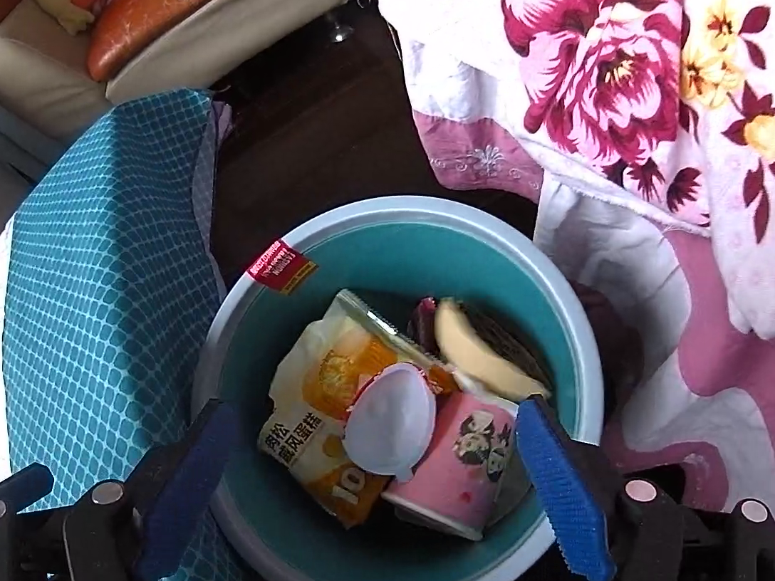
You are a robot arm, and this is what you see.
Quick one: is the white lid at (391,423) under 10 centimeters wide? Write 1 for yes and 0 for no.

1

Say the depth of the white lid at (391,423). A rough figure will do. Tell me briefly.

The camera is 26 centimeters from the white lid at (391,423).

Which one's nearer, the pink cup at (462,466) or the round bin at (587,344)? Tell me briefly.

The round bin sits closer.

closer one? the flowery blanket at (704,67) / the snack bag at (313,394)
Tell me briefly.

The flowery blanket is closest.

